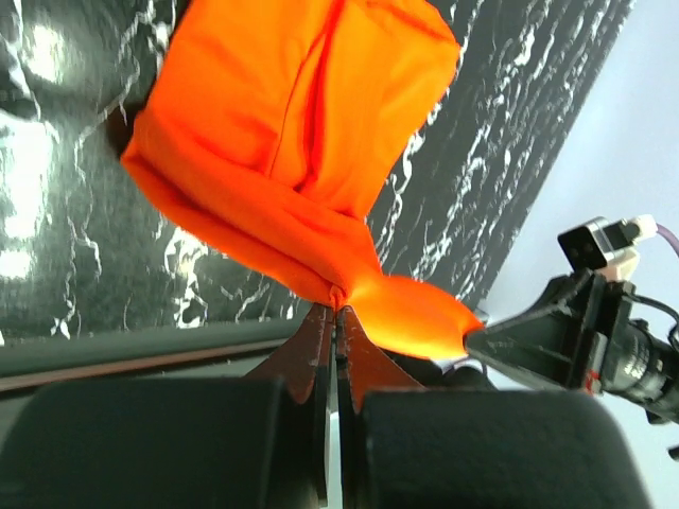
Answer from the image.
### Compute the depth of the spot at <547, 122> in camera coordinates. Answer in metres.
It's roughly 0.612 meters from the lens.

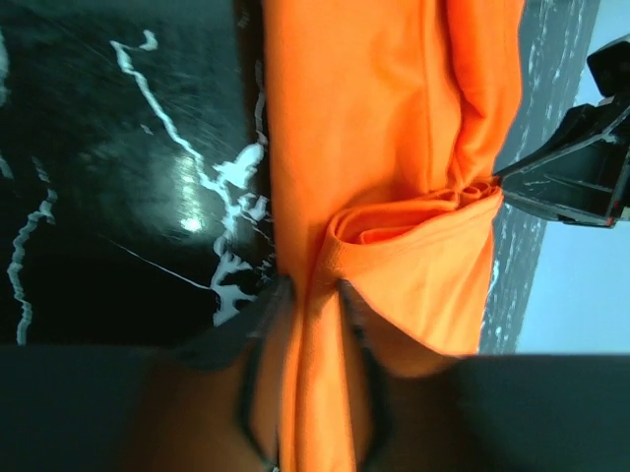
### Compute the depth of the spot at <367, 196> in camera coordinates. Answer in metres.
It's roughly 0.171 meters from the lens.

